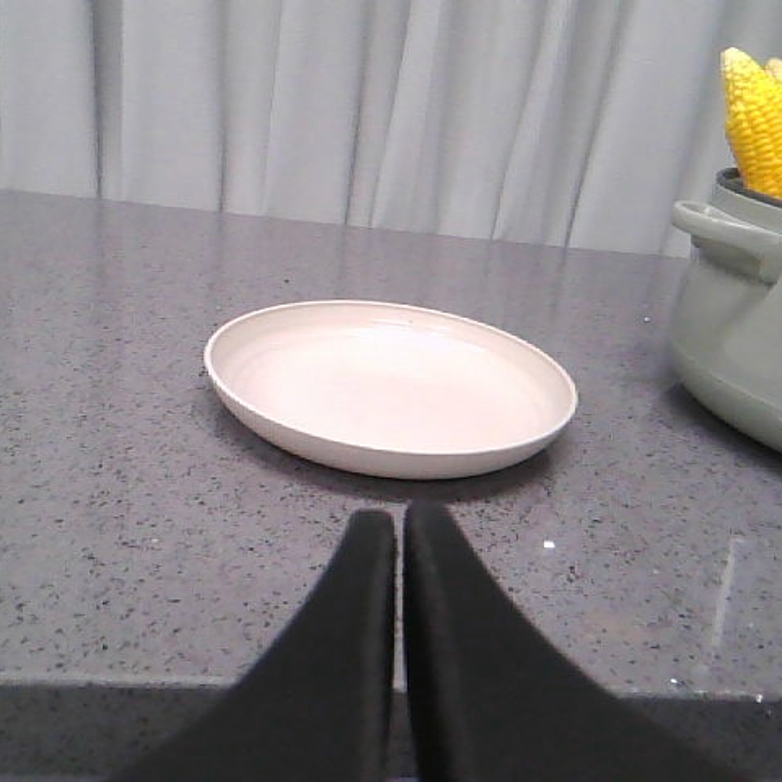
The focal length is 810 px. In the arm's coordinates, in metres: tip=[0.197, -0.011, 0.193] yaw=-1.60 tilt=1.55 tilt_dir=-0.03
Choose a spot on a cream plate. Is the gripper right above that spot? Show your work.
Cream plate: pixel (390, 383)
Spot straight below the gripper: below the image
Gap right in the image: about 0.017 m
Gap up in the image: about 0.321 m
Image right, in the arm's axes = (cos(yaw), sin(yaw)) = (cos(-1.60), sin(-1.60)) = (-0.029, -1.000)
Image up, in the arm's axes = (-sin(yaw), cos(yaw)) = (1.000, -0.029)
Move = gap right * image right + gap up * image up = 0.017 * (-0.029, -1.000) + 0.321 * (1.000, -0.029) = (0.321, -0.026) m
New position = tip + move = (0.197, -0.011) + (0.321, -0.026) = (0.518, -0.037) m
Distance to move = sqrt(0.321^2 + (-0.026)^2) = 0.322 m
Lined up (within 0.02 m)? 0.322 >= 0.02, so no
